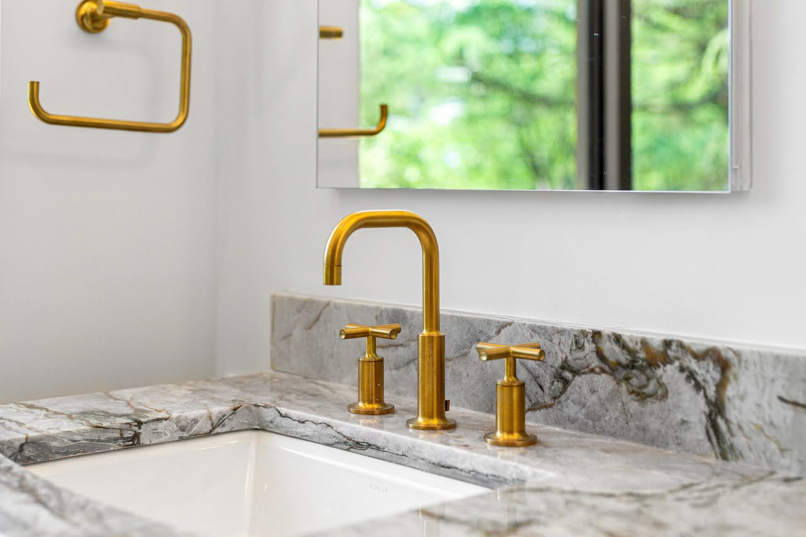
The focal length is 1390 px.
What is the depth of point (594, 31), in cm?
123.6
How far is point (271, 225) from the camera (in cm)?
157.1
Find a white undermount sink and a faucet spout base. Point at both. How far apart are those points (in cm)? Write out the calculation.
White undermount sink: at (252, 485), depth ≈ 135.4 cm
Faucet spout base: at (431, 384), depth ≈ 127.2 cm
Offset across the image ≈ 20.1 cm
Depth offset = 135.4 − 127.2 = 8.2 cm
Distance = √(offset across the image² + depth offset²) = √(20.1² + 8.2²) = 21.7 cm
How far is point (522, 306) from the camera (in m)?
1.309
